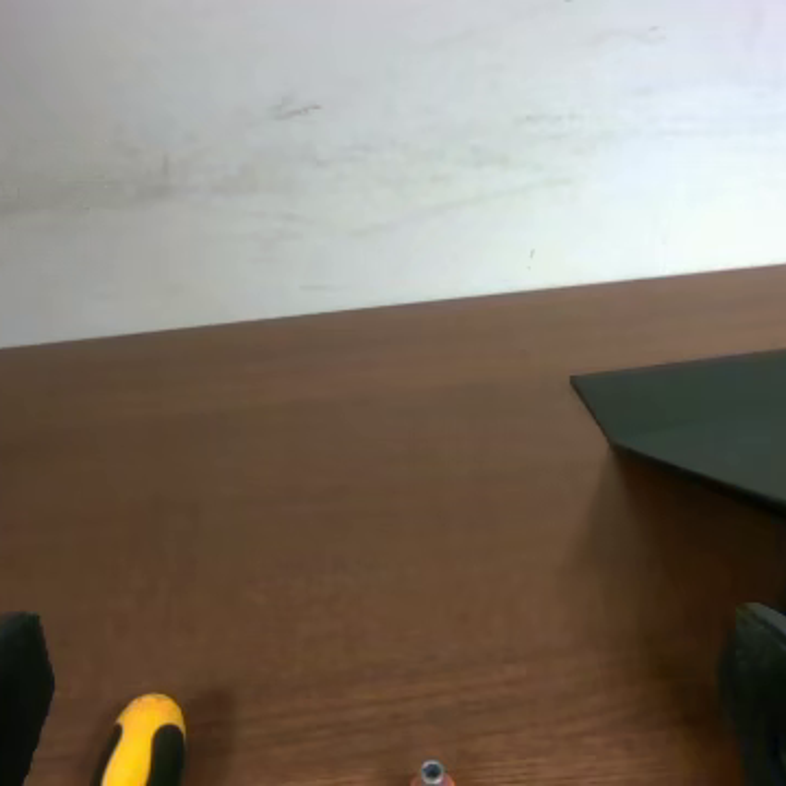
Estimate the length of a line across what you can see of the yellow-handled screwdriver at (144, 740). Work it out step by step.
True size ≈ 2.4 cm
Endpoints: (112, 740), (184, 740)
Size in the image = 184 - 112 = 72 px
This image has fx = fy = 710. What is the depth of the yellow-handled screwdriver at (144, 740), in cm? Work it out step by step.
Distance from the camera = focal length * true size / size in the image = 710 * 2.4 / 72 = 23.7 cm
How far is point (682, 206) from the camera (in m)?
0.615
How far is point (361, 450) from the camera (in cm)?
44.1
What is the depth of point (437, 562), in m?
0.350
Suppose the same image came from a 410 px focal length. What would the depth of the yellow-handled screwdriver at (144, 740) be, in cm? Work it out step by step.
Distance from the camera = focal length * true size / size in the image = 410 * 2.4 / 72 = 13.7 cm
